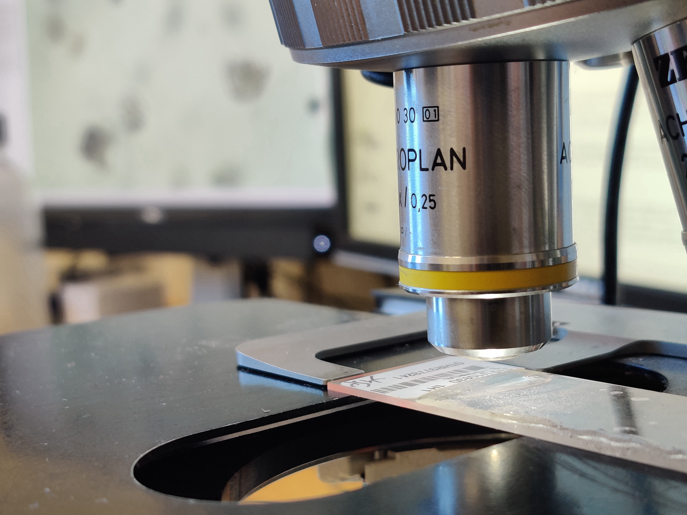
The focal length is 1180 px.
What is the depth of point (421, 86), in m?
0.153
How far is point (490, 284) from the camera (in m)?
0.151
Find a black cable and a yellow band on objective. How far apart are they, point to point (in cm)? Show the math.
Black cable: at (615, 189), depth ≈ 23.1 cm
Yellow band on objective: at (489, 277), depth ≈ 15.0 cm
Difference in the image plane ≈ 3.8 cm
Depth difference = 23.1 − 15.0 = 8.1 cm
Total distance = √(difference in the image plane² + depth difference²) = √(3.8² + 8.1²) = 8.9 cm
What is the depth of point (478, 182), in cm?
15.0
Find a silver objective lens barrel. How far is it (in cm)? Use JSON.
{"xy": [486, 201], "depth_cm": 15.0}
